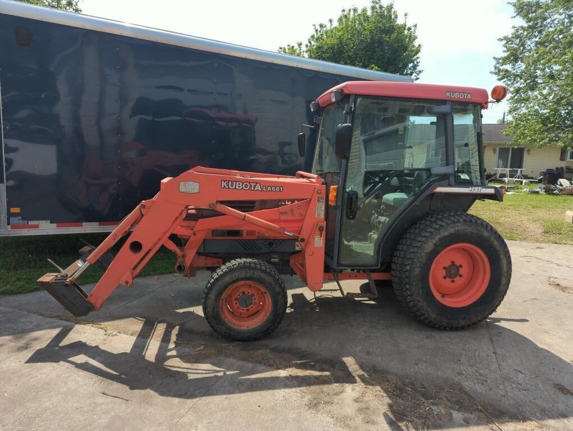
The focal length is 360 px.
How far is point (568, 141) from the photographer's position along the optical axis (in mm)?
16219

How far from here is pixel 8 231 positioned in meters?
4.43

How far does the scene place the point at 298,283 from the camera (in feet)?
16.6

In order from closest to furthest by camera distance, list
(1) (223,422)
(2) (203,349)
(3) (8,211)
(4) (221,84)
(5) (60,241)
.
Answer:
(1) (223,422) < (2) (203,349) < (3) (8,211) < (4) (221,84) < (5) (60,241)

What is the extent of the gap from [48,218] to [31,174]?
592mm

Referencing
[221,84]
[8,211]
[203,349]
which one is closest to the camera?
[203,349]

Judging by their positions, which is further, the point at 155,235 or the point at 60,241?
the point at 60,241

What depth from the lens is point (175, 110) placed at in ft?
16.7

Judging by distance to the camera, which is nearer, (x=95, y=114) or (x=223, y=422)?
(x=223, y=422)

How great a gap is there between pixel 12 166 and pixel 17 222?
2.27 ft

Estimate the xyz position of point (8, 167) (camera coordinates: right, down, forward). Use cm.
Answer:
(-340, -59, 435)

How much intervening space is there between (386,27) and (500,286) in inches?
613

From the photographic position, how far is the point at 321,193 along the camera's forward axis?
3537 mm

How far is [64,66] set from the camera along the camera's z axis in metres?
4.50

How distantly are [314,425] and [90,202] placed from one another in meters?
4.09

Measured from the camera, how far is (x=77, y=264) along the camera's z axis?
342 cm

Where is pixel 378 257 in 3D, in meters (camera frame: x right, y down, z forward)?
(0.94, 0.43, 3.63)

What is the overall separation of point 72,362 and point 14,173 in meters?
2.74

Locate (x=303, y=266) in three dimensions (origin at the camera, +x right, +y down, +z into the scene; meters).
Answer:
(0.18, 0.55, 3.80)

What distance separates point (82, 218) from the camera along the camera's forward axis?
481cm

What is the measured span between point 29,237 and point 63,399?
528cm

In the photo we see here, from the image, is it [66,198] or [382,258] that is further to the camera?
[66,198]

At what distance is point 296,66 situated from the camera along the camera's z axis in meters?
5.66
